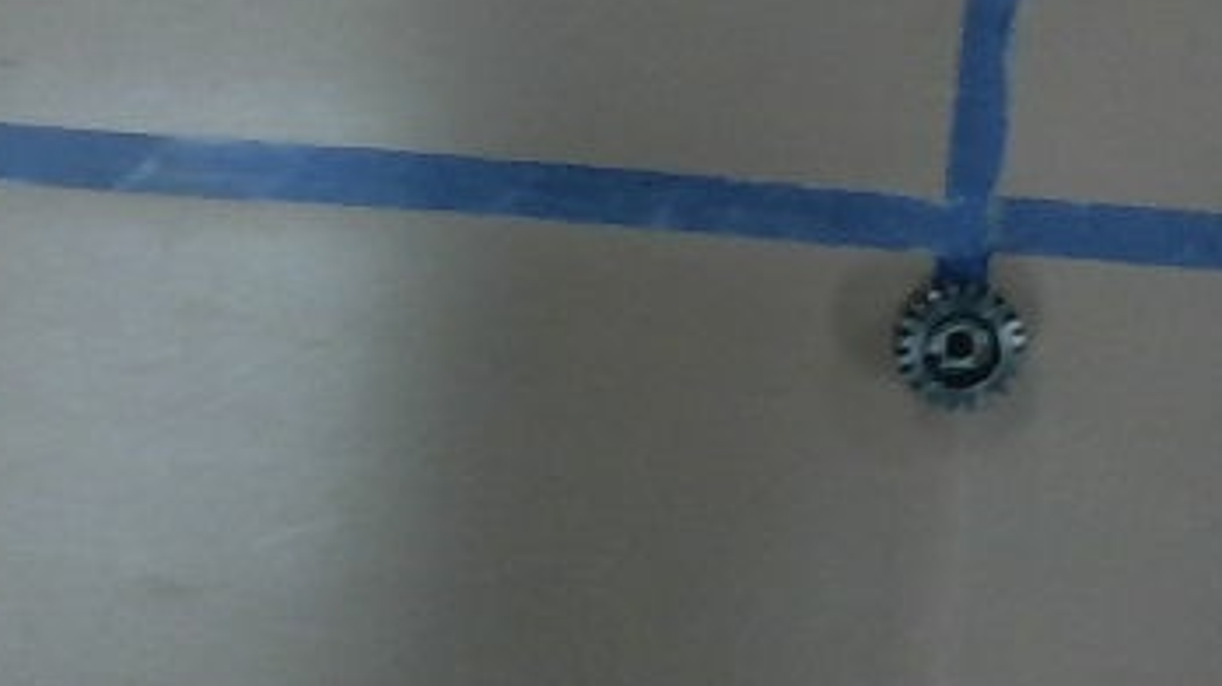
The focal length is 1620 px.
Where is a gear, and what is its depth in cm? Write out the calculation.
Pixel: (957, 341)
Edges: (901, 316), (1014, 372)
Size in pixels = √((1014 - 901)² + (372 - 316)²) = 126 px
Real size ≈ 2.1 cm
Depth = focal length · real size / size in pixels = 1620 · 2.1 / 126 = 27.0 cm
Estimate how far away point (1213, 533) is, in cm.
28.6
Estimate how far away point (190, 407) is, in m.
0.280
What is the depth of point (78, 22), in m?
0.274
